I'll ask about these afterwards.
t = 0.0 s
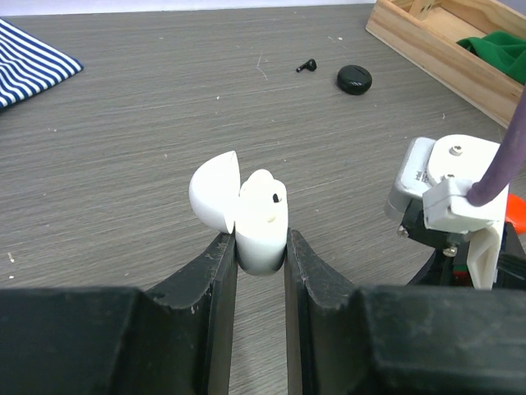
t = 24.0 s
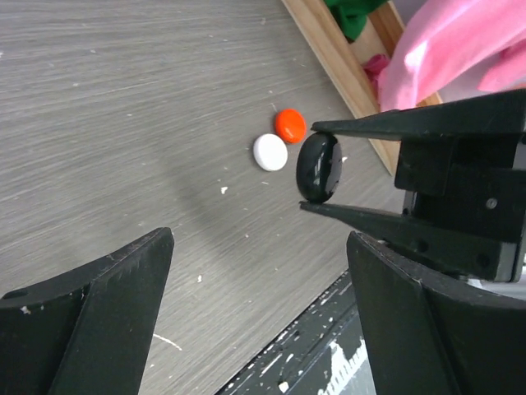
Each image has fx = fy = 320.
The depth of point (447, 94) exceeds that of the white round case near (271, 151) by 27.2cm.
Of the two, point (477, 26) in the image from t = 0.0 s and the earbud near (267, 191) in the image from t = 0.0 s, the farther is point (477, 26) in the image from t = 0.0 s.
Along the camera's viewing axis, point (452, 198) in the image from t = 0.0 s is 11.9cm out.
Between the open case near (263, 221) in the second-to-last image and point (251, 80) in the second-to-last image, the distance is 35.3cm.
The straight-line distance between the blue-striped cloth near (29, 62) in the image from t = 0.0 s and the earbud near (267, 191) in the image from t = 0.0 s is 40.3cm.
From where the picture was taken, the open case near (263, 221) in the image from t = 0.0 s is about 12.3cm away.
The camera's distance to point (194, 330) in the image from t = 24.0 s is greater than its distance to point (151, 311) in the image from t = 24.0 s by 21.8cm.
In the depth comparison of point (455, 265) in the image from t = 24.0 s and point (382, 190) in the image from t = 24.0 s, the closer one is point (455, 265) in the image from t = 24.0 s.
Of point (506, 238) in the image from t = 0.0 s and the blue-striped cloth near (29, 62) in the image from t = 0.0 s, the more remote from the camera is the blue-striped cloth near (29, 62) in the image from t = 0.0 s.
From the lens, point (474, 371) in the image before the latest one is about 2.9cm away.
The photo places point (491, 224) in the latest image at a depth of 17.8cm.
